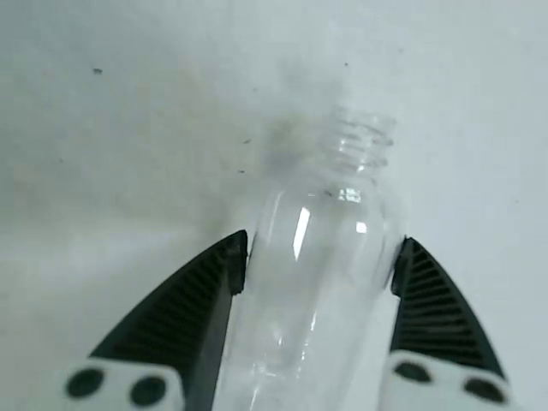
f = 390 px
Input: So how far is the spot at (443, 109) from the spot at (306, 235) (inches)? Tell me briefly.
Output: Straight-line distance, the spot at (443, 109) to the spot at (306, 235): 2.6 in.
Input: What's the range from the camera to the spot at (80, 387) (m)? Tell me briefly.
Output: The distance from the camera to the spot at (80, 387) is 0.072 m.
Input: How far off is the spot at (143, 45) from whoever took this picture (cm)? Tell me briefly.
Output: Looking through the camera, the spot at (143, 45) is about 11.2 cm away.
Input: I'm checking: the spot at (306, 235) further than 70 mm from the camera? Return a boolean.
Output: True
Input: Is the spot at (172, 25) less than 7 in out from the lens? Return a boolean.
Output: True
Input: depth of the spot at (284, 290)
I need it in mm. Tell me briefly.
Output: The spot at (284, 290) sits 143 mm from the camera.
